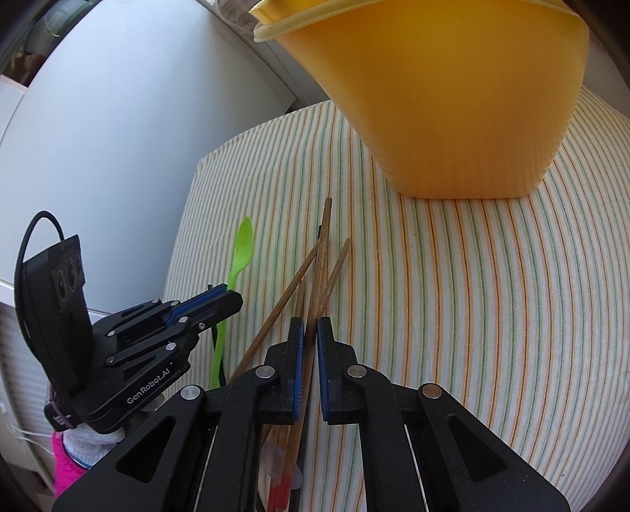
> distance from camera to the spot at <147, 109>?
A. 0.153 metres B. 0.269 metres
B.
> From where this photo was taken, how far away is the spot at <314, 86>?
A. 0.558 metres B. 0.398 metres C. 0.783 metres
B.
> If you measured from the camera, would the spot at <352, 206> or the spot at <130, 357> be closer?
A. the spot at <352, 206> B. the spot at <130, 357>
B.
> In three-dimensional space, how far apart are the spot at <273, 353> and the spot at <314, 86>?
A. 1.283 metres B. 0.495 metres C. 0.307 metres D. 0.797 metres
B.
